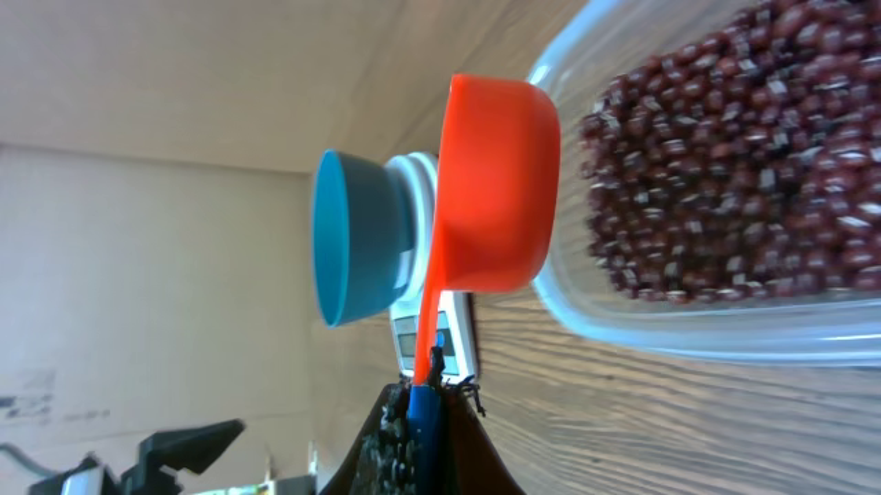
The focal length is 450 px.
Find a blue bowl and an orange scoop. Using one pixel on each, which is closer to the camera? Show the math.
Blue bowl: at (362, 226), depth ≈ 35.6 cm
Orange scoop: at (500, 139), depth ≈ 10.6 cm
Compare the depths: 10.6 < 35.6
Closer to the camera: orange scoop
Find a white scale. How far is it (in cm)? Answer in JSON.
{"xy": [415, 165], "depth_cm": 40.5}
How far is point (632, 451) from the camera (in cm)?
22.8
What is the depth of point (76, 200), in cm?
93.4
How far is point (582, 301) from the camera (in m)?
0.168
